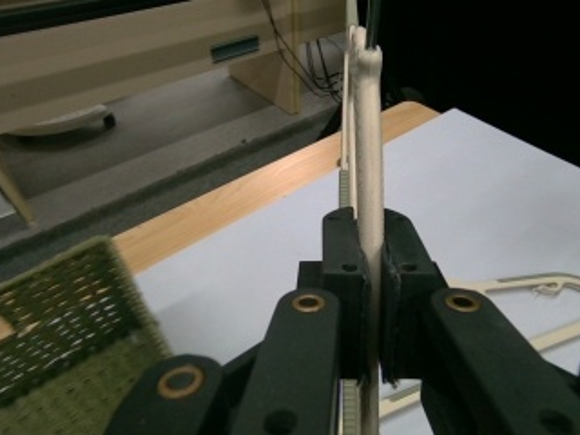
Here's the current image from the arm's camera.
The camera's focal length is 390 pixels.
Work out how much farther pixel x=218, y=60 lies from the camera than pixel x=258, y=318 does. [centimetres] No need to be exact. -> 111
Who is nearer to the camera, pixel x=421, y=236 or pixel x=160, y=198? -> pixel x=421, y=236
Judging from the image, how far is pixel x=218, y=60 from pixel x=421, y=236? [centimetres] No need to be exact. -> 129
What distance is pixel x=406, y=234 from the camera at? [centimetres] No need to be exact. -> 9
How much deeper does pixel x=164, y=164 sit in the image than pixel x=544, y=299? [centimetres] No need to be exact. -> 123
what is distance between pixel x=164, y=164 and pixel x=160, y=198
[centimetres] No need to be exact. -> 21
